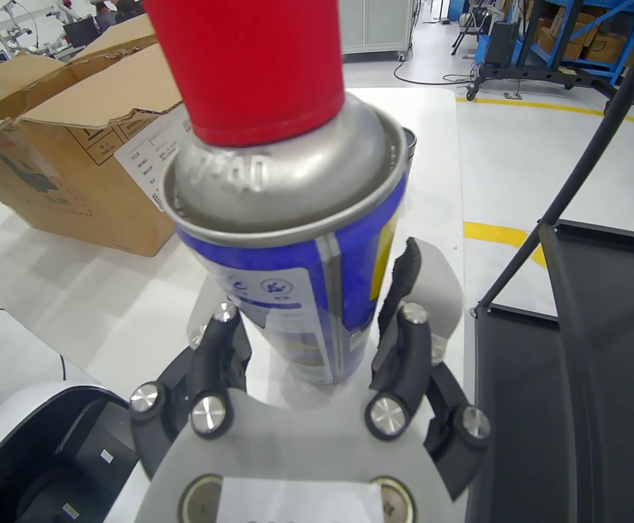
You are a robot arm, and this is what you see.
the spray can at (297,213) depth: 5.0 centimetres
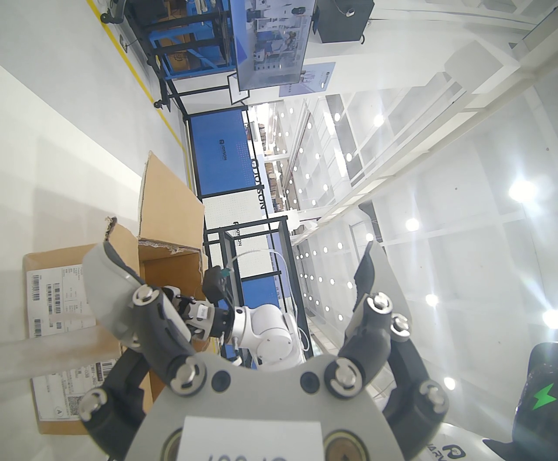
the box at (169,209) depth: 35.5 centimetres
